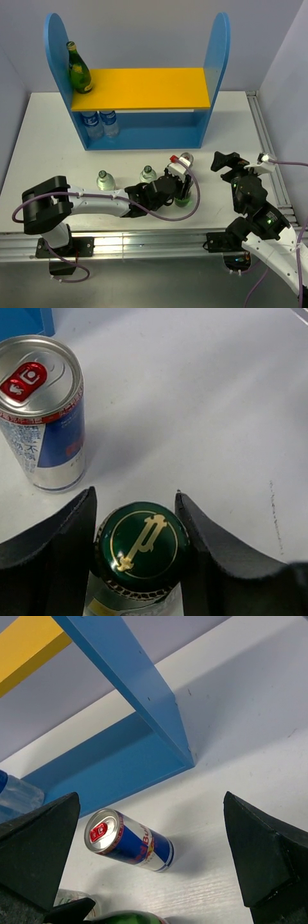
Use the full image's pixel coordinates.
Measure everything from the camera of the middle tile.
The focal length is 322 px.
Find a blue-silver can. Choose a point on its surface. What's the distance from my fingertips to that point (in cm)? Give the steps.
Where the fingertips would meet: pixel (136, 499), depth: about 14.9 cm
Blue-silver can: pixel (38, 414), depth: about 16.0 cm
Ahead = object depth - fingertip depth = 16.0 - 14.9 = 1.1 cm
Right of the fingertips: about -5.0 cm
Down from the fingertips: about -4.1 cm
Total distance = sqrt(ahead^2 + right^2 + down^2) = sqrt(1.1^2 + (-5.0)^2 + (-4.1)^2) = 6.6 cm
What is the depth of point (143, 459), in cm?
30.4
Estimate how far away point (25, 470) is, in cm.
23.9
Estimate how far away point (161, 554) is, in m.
0.095
